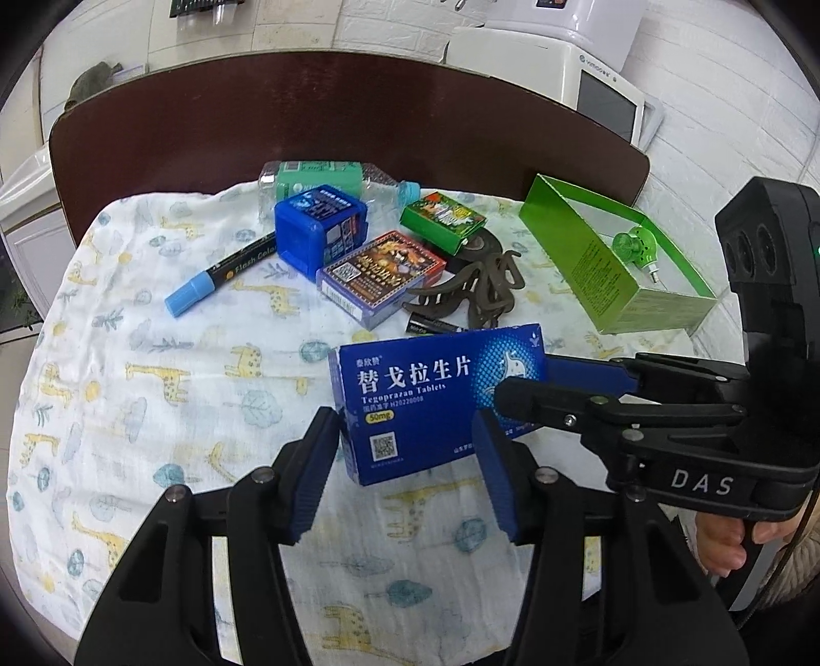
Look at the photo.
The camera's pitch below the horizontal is 49°.
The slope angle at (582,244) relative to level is 89°.
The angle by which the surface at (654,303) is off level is 89°.
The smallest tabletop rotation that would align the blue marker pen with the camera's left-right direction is 54°.
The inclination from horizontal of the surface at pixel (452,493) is 0°.
